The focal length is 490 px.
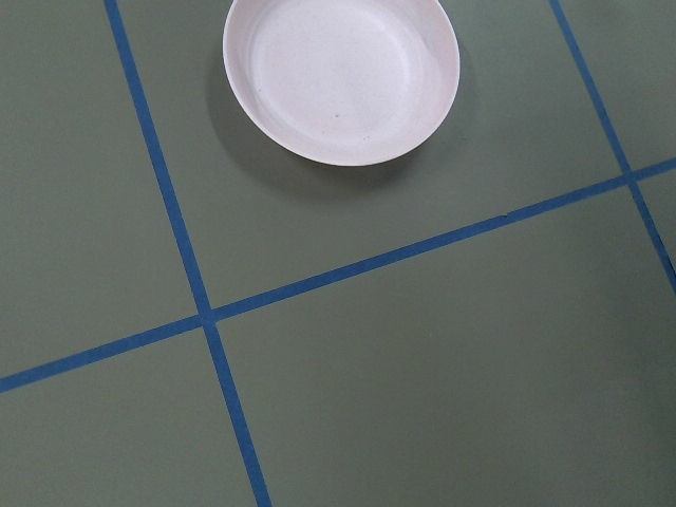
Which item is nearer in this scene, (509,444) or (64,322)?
(64,322)

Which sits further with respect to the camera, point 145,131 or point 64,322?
point 145,131

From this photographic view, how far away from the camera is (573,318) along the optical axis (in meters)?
0.430

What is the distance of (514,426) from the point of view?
406mm

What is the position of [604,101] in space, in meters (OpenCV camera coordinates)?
(0.257, -0.148, 0.471)

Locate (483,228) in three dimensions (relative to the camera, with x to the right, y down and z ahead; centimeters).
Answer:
(12.8, -2.4, 43.1)

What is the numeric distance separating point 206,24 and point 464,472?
17.05 inches

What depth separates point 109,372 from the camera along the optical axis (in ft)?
1.205

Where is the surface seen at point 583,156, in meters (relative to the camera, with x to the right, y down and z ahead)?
(0.229, -0.092, 0.458)

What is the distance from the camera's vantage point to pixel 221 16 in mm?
427

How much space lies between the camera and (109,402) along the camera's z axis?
364mm

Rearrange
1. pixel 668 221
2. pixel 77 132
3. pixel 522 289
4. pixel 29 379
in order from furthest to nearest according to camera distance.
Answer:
pixel 668 221
pixel 522 289
pixel 77 132
pixel 29 379

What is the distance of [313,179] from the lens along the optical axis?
16.36 inches

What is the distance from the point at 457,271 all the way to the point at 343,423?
0.157 metres

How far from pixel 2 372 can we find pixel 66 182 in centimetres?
14.9

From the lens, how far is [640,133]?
1.545 feet

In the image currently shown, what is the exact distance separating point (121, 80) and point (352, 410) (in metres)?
0.328

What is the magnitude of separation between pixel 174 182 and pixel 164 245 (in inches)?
2.08

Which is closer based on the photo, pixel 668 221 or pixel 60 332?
pixel 60 332

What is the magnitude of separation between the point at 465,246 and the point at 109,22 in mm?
357

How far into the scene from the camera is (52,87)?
1.297ft

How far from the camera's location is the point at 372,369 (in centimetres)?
39.7

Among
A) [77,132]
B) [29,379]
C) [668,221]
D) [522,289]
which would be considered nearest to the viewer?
[29,379]
